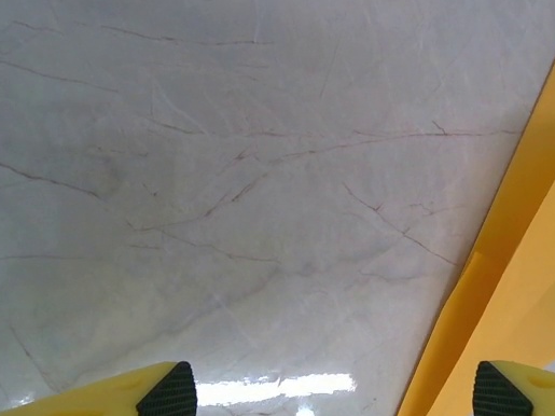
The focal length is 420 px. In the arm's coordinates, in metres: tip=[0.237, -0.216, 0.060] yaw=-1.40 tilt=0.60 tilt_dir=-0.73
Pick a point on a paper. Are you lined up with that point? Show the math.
Paper: at (524, 303)
Going straight down, the gripper lands at: (264, 324)
Gap right in the picture: about 0.112 m
Gap up in the picture: about -0.007 m, ignoring height (the point only appears above the landing spot because of the viewpoint)
Picture right, in the arm's axes = (cos(yaw), sin(yaw)) = (cos(-1.40), sin(-1.40)) = (0.170, -0.985)
Picture up, in the arm's axes = (-sin(yaw), cos(yaw)) = (0.985, 0.170)
Move = gap right * picture right + gap up * picture up = 0.112 * (0.170, -0.985) + (-0.007) * (0.985, 0.170) = (0.012, -0.112) m
Target = tip + move = (0.237, -0.216) + (0.012, -0.112) = (0.249, -0.328) m
Distance to move = sqrt(0.012^2 + (-0.112)^2) = 0.113 m
Lined up (within 0.02 m)? 0.113 >= 0.02, so no
